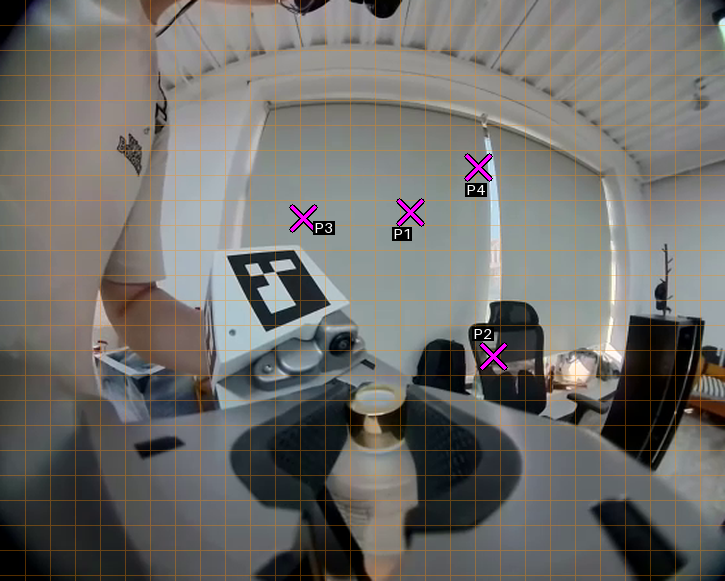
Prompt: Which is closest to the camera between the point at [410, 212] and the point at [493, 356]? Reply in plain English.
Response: Of the point at [410, 212] and the point at [493, 356], nearest the camera position is the point at [493, 356].

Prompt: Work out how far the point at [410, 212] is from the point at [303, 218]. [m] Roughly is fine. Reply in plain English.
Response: Measured in 3D, the distance from the point at [410, 212] to the point at [303, 218] is 0.7 m.

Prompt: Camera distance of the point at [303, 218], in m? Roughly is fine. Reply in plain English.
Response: Looking through the camera, the point at [303, 218] is about 1.3 m away.

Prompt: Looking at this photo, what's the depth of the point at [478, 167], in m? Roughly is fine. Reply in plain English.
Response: The distance from the camera to the point at [478, 167] comes out to 1.2 m.

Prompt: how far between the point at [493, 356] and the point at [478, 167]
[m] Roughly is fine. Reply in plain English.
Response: The point at [478, 167] lies at a distance from the point at [493, 356] of about 1.4 m.

